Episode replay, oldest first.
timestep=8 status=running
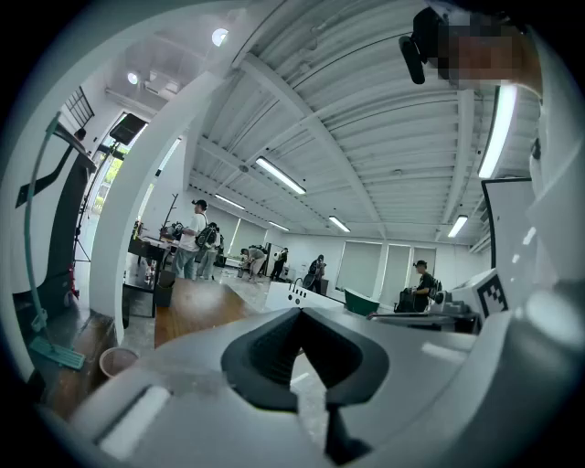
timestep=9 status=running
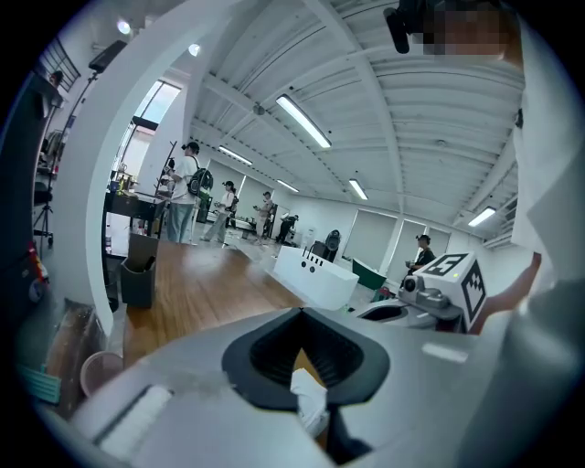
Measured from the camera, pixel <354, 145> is 2.20 m away.
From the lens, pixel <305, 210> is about 4.86 m away.
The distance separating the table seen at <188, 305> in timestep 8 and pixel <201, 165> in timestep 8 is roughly 3.95 m.
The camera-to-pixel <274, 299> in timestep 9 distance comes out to 0.52 m.
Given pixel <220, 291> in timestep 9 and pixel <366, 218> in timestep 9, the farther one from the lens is pixel <366, 218> in timestep 9.
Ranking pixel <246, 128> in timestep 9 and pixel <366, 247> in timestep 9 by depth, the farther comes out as pixel <366, 247> in timestep 9.
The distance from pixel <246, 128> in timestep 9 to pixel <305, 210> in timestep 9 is 3.11 m.
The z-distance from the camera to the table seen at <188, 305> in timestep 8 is 0.59 m.
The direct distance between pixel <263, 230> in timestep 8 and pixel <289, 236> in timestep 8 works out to 1.08 m.
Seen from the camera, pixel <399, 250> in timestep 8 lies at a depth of 3.90 m.
